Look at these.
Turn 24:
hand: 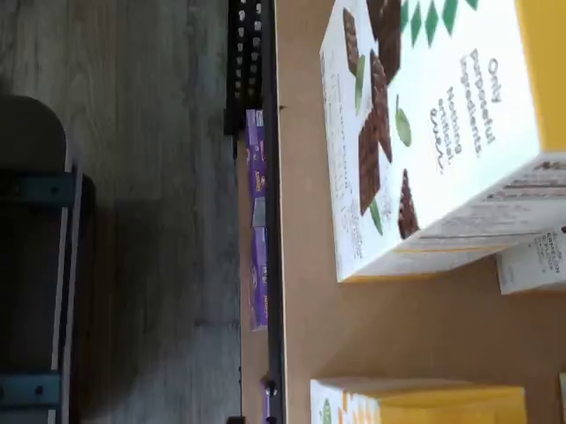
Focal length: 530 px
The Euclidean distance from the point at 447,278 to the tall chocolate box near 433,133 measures 0.168 m.
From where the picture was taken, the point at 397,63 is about 0.181 m away.
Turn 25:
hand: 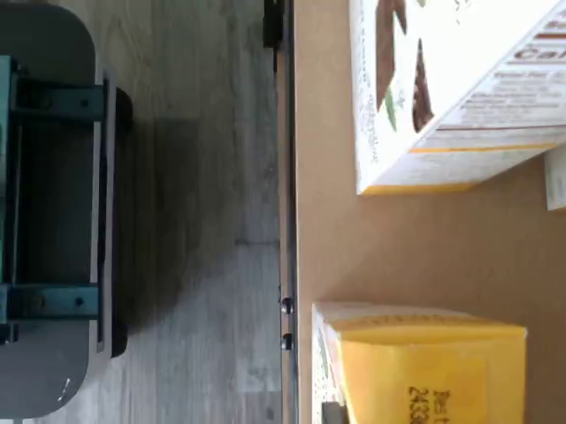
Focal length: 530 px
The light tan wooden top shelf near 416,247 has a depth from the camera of 0.263 m.
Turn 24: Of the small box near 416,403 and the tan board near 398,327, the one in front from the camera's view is the small box.
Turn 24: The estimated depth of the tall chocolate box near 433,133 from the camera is 0.154 m.
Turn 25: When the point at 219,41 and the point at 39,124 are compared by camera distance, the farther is the point at 219,41.
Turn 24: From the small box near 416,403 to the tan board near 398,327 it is 0.143 m.
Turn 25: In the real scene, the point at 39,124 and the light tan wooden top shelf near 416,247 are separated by 0.556 m, point to point.
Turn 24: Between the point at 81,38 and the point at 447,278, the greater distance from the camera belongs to the point at 81,38.
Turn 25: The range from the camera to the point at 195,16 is 1.030 m.
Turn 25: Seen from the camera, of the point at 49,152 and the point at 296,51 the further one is the point at 49,152.
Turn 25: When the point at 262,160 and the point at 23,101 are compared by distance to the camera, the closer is the point at 23,101.
